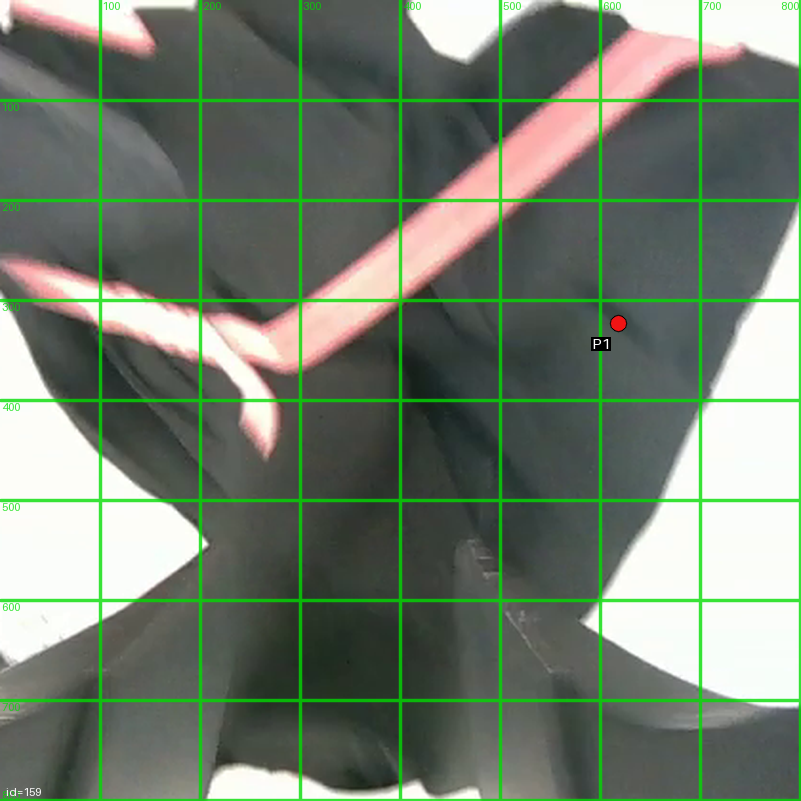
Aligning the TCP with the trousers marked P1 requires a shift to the right.
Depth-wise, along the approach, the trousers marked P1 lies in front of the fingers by 3.6 in.
